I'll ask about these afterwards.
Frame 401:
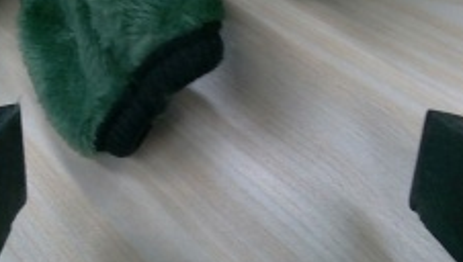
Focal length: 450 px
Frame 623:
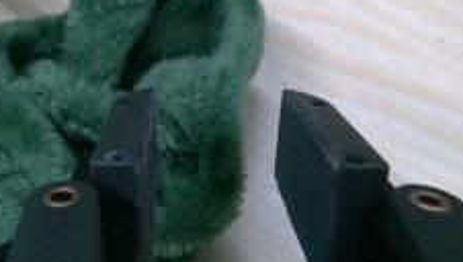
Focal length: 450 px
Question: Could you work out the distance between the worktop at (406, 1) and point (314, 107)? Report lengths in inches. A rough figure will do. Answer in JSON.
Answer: {"answer_in": 5}

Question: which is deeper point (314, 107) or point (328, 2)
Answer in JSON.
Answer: {"answer": "point (328, 2)"}

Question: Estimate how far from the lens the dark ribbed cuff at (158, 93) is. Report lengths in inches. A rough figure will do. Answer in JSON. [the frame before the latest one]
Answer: {"answer_in": 4}

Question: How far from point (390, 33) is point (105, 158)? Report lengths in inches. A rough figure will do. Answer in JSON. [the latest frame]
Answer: {"answer_in": 6}

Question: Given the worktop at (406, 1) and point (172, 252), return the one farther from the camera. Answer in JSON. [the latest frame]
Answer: {"answer": "worktop at (406, 1)"}

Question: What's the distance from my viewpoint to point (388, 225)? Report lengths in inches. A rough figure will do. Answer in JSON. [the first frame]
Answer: {"answer_in": 5}

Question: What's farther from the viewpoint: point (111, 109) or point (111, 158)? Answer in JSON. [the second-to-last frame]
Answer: {"answer": "point (111, 158)"}

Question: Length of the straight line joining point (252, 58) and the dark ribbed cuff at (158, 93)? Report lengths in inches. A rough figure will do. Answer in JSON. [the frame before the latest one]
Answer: {"answer_in": 2}

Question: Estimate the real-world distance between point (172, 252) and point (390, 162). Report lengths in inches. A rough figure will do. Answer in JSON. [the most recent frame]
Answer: {"answer_in": 4}

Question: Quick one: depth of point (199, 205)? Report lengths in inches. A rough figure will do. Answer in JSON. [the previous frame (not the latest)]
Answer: {"answer_in": 5}

